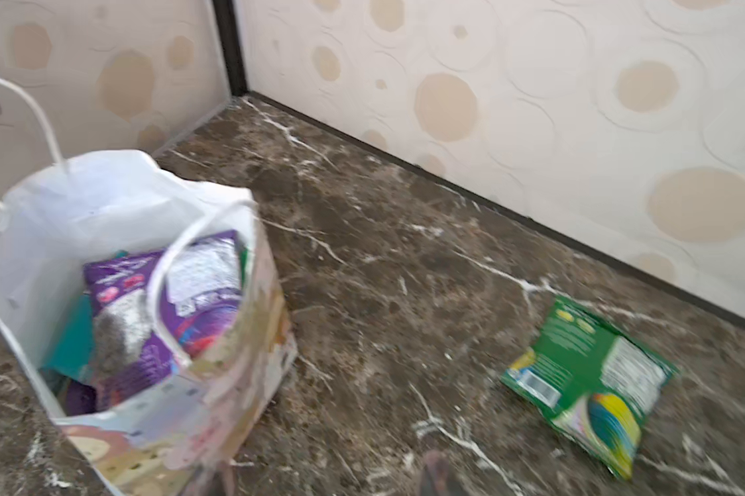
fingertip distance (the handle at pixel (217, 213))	28.1 centimeters
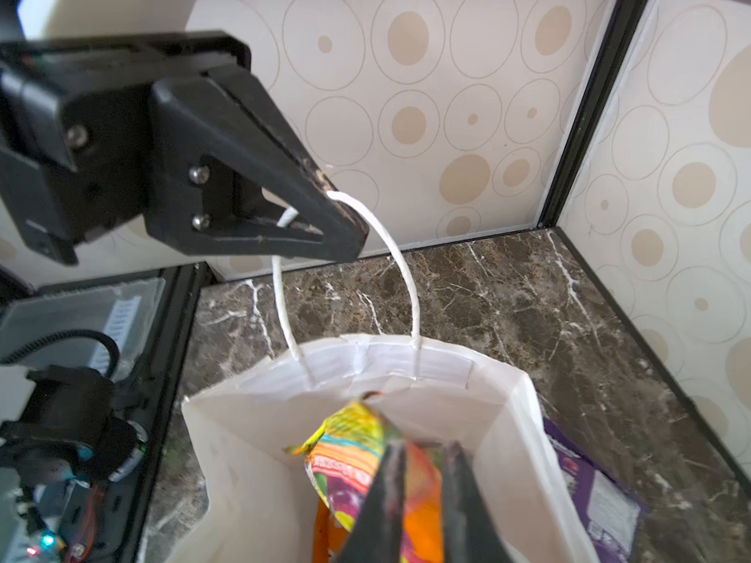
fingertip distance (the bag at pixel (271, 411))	17.0 centimeters
